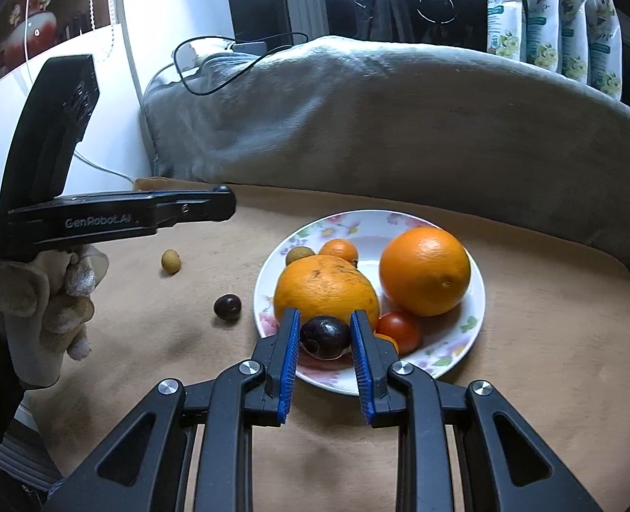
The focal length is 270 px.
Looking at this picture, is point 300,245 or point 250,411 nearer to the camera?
point 250,411

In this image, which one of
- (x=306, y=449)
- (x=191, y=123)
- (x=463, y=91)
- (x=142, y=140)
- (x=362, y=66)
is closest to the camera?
(x=306, y=449)

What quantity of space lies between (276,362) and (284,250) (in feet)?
0.54

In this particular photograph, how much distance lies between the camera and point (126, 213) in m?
0.10

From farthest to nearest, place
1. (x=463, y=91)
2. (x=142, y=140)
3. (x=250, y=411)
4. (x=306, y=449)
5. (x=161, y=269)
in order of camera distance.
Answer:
(x=142, y=140), (x=161, y=269), (x=463, y=91), (x=306, y=449), (x=250, y=411)

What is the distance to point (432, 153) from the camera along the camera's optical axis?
8.98 inches

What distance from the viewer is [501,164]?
20.1 cm

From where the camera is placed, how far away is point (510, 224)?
0.23m

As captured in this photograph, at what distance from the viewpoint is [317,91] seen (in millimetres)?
235

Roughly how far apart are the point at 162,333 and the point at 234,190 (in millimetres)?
235

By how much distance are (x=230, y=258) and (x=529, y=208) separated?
1.082 ft

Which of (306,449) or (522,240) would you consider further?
(522,240)

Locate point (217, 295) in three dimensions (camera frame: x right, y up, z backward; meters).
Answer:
(-0.096, -0.039, -0.248)

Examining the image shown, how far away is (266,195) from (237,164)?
0.06 m

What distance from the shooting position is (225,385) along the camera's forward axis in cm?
6.8

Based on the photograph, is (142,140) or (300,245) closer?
(300,245)

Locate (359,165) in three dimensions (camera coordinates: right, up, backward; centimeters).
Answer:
(4.6, 9.5, -26.6)

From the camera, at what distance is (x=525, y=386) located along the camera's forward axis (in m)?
0.13

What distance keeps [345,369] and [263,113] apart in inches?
11.12

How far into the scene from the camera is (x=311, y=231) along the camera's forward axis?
0.840 ft

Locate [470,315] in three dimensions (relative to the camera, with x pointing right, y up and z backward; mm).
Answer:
(110, -43, -163)

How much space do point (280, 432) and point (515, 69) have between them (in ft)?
1.12

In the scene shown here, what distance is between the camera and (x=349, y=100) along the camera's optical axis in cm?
22.5
